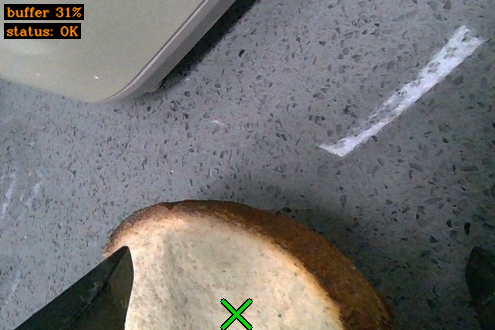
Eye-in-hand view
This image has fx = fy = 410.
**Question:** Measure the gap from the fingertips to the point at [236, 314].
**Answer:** Around 2 cm.

